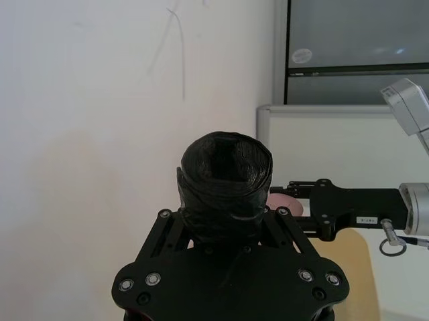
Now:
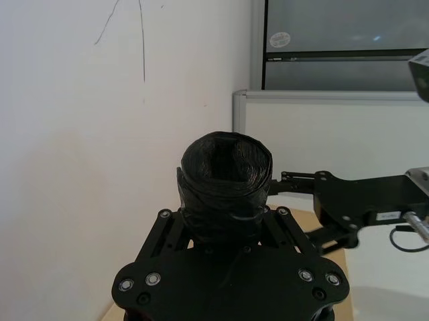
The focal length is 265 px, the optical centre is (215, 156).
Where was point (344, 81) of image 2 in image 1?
[366, 95]
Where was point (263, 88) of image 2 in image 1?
[285, 103]
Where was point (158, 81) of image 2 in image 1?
[195, 101]
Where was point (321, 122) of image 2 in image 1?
[343, 135]
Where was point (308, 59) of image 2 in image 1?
[330, 74]
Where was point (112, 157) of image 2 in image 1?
[157, 168]
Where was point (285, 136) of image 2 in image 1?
[307, 149]
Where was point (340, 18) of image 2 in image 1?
[361, 34]
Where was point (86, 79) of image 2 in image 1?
[142, 103]
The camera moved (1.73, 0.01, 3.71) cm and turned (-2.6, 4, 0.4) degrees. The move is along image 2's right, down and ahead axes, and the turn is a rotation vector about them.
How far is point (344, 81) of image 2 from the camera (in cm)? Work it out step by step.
Same point in image 1: (366, 95)
Lens distortion: small
With the camera's turn undone = (366, 95) rotated by (2.6, -4, -0.4) degrees = (343, 84)
Parallax in y = 84 - 81 = 3 px, too small to triangulate
Depth ≈ 102.6 cm
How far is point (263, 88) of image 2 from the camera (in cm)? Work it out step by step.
Same point in image 1: (285, 103)
Lens distortion: small
With the camera's turn undone = (285, 103) rotated by (2.6, -4, -0.4) degrees = (266, 91)
Parallax in x = 266 - 263 = 3 px, too small to triangulate
Depth ≈ 108.9 cm
